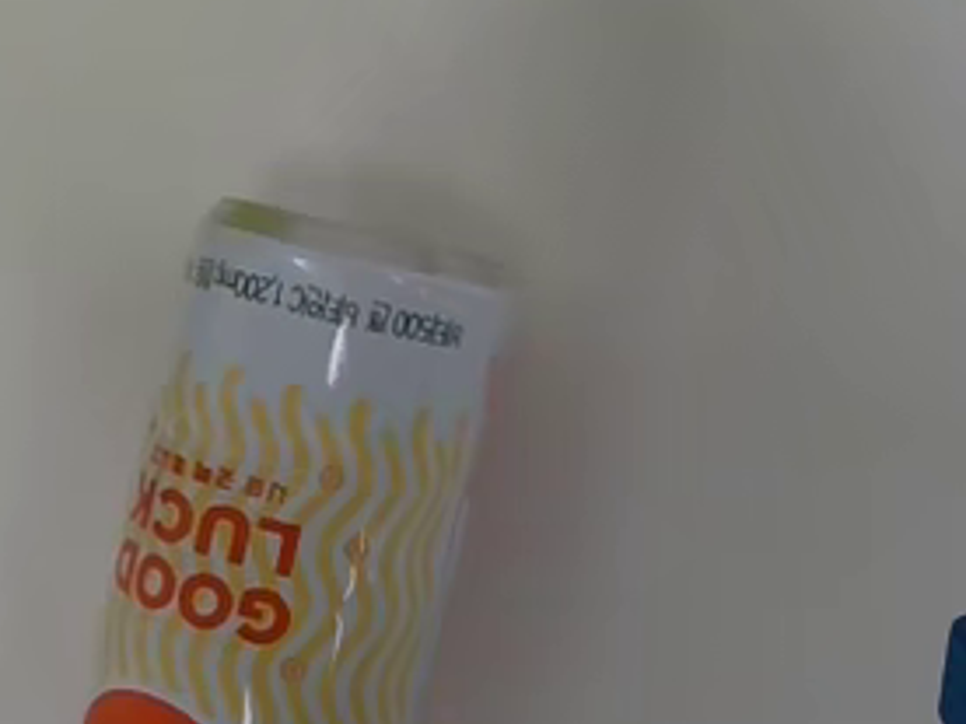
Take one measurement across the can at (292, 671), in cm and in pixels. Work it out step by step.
Real span ~ 5.0 cm
Opposite edges: (103, 628), (421, 701)
Apparent span = sqrt((421 - 103)**2 + (701 - 628)**2) = 326 px
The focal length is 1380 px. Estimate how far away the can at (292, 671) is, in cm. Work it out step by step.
Distance = focal length * real span / apparent span = 1380 * 5.0 / 326 = 21.2 cm
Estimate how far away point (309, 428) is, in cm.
20.0
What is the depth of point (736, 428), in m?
0.23
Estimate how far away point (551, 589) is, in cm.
23.6
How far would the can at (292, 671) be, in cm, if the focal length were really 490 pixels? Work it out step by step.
Distance = focal length * real span / apparent span = 490 * 5.0 / 326 = 7.5 cm
